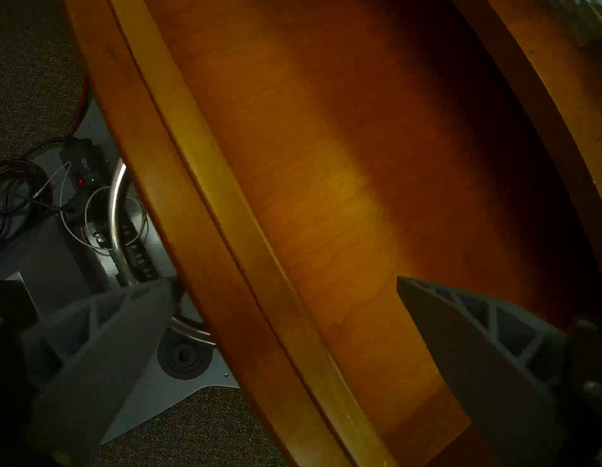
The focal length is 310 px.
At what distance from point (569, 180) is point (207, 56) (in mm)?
230

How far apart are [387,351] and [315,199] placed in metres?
0.109

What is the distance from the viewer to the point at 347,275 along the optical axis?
0.659 feet

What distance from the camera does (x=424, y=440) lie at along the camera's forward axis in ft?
0.664

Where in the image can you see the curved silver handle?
[117,211]

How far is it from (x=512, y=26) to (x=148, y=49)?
169 mm

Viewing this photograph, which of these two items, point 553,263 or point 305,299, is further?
point 553,263

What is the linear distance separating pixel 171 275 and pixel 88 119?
13.77 inches

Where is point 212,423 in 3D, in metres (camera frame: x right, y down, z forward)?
(-0.185, 0.405, 0.638)

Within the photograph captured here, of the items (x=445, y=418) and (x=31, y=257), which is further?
(x=31, y=257)

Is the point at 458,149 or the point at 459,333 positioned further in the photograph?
the point at 458,149

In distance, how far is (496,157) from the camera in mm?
241

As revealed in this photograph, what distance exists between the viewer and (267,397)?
105mm

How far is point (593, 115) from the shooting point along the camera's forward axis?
0.136 meters

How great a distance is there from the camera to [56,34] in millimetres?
619

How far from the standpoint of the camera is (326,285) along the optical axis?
19.7cm

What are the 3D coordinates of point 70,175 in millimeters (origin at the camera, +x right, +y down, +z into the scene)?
(-411, -96, 497)

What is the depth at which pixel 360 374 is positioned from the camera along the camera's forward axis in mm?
197
